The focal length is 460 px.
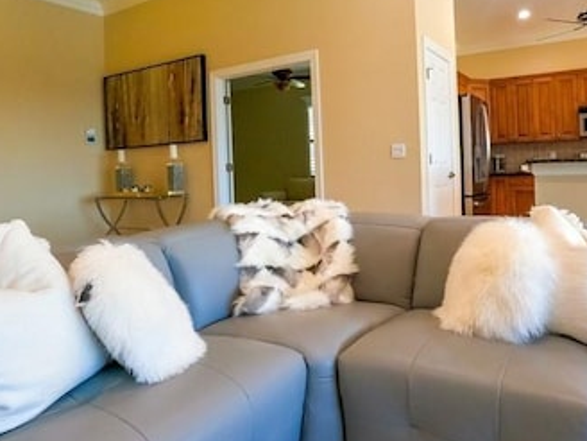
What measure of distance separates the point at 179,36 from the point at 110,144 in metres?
1.59

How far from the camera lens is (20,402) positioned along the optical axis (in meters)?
1.26

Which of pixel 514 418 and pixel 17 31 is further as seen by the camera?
pixel 17 31

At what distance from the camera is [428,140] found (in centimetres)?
344

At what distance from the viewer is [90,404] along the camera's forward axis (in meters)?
1.37

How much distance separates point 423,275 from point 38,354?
1400 mm

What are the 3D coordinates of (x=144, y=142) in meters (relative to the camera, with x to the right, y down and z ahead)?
(-1.56, -0.88, 5.25)

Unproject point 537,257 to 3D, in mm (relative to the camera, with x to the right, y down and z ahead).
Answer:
(863, 126, 1519)

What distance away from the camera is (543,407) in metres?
1.20

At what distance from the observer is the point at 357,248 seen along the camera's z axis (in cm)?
222

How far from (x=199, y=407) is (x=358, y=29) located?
3075 millimetres

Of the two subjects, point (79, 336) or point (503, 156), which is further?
point (503, 156)

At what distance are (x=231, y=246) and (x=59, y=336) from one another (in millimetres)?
890

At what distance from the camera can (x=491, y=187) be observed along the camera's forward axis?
625 cm

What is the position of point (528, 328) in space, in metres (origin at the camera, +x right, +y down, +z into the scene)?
(0.80, 0.36, 1.48)

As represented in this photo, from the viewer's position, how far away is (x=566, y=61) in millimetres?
5723

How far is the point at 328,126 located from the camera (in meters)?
3.82

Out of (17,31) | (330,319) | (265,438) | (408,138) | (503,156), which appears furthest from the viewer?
(503,156)

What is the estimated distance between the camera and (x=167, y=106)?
494 centimetres

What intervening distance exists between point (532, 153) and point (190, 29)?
4893mm

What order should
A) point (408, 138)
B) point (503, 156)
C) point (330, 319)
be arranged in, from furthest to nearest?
point (503, 156) → point (408, 138) → point (330, 319)

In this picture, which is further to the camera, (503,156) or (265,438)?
(503,156)

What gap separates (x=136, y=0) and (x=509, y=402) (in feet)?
17.5
